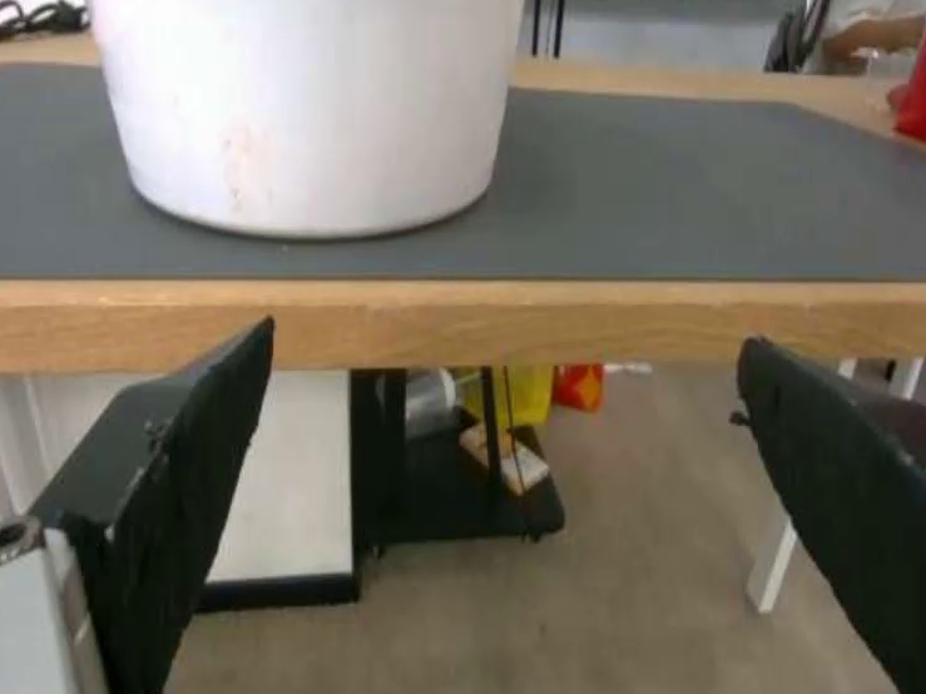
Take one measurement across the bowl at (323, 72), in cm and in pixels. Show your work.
Actual span: about 18.8 cm
Edges: (103, 72), (511, 72)
Span in pixels = 511 - 103 = 408 px
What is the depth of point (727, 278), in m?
0.29
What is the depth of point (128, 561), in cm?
8.1
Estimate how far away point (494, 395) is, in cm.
134.3
